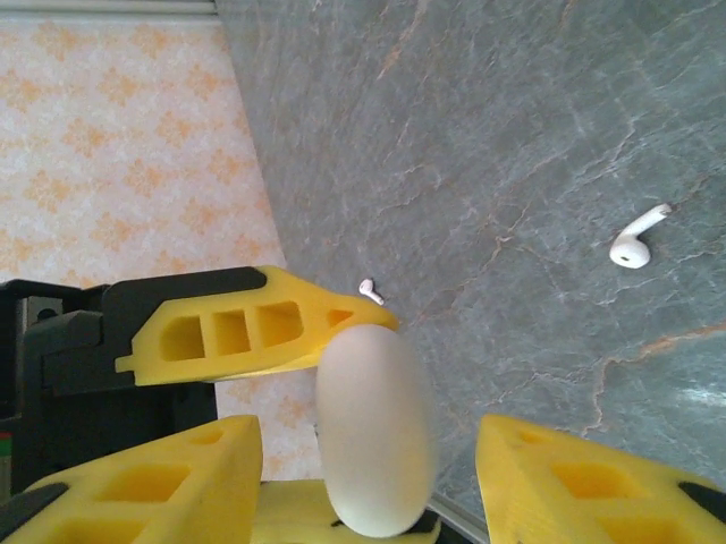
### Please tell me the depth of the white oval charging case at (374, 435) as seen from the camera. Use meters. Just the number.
0.087

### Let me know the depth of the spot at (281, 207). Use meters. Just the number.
0.627

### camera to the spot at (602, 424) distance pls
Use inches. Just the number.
9.9

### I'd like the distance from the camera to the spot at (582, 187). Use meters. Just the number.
0.226

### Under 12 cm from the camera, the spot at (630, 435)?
Nope.

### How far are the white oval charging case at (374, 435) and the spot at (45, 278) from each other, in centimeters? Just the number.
68.9

